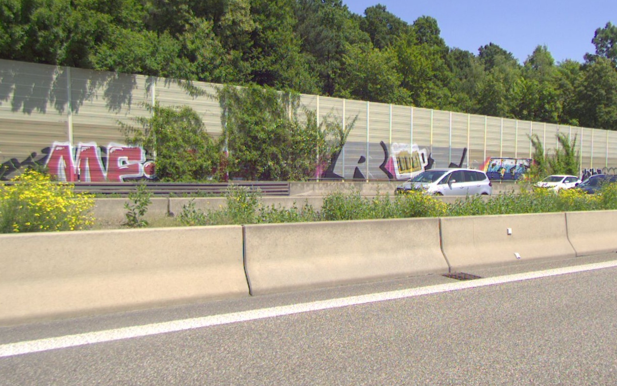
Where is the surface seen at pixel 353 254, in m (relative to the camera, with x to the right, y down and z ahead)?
(0.63, 0.84, 7.16)

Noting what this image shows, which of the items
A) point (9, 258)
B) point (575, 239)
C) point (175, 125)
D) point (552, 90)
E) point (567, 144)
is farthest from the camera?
point (552, 90)

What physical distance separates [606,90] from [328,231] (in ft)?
199

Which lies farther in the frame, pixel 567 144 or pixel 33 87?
pixel 567 144

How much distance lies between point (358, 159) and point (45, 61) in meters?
18.9

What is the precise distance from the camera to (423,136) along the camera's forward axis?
36122mm

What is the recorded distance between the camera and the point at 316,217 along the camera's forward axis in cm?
786

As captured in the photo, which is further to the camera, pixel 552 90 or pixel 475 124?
pixel 552 90

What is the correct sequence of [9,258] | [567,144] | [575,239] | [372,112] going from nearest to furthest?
[9,258] < [575,239] < [372,112] < [567,144]

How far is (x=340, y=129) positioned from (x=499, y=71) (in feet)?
103

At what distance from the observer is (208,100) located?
26.7m

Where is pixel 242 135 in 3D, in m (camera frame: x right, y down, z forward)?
(-3.71, -3.10, 27.69)

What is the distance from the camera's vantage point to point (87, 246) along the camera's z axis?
5.25 meters

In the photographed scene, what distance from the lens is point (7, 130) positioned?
72.0 feet

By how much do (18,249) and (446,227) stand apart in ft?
20.3

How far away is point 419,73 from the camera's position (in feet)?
162

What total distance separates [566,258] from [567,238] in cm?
100

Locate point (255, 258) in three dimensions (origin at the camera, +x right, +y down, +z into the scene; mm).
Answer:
(-678, 796, 6331)

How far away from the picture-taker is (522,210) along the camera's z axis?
34.6ft

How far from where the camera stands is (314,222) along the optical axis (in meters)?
6.86

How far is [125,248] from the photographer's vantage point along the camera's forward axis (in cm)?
550

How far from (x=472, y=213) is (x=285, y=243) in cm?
375

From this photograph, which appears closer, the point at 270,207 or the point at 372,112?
the point at 270,207
